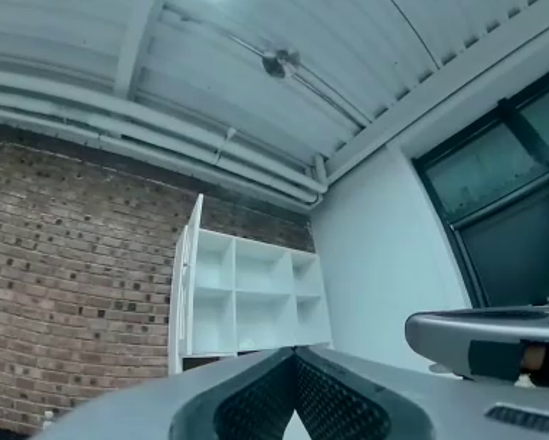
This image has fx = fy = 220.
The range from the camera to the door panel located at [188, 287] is 0.739 m.
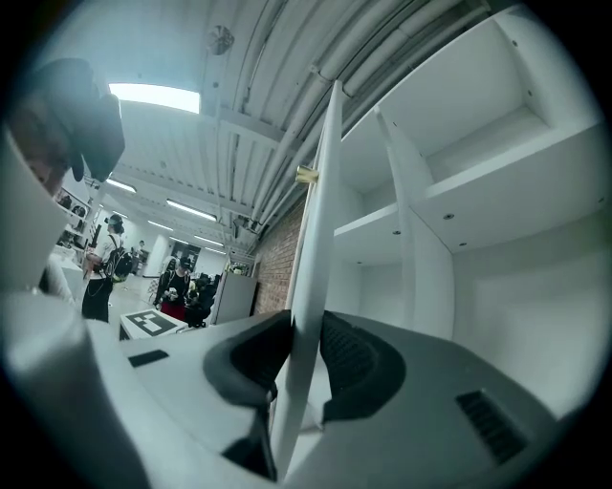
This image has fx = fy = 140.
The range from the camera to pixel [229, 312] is 1.847 m.
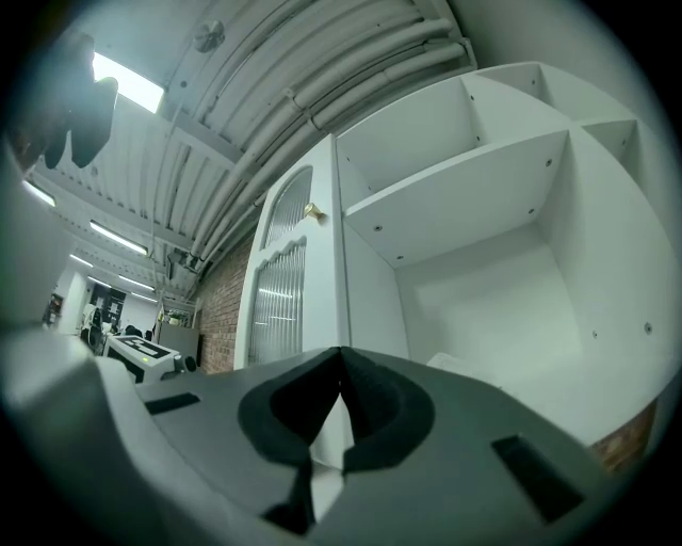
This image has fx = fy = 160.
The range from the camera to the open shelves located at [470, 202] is 0.199 m.
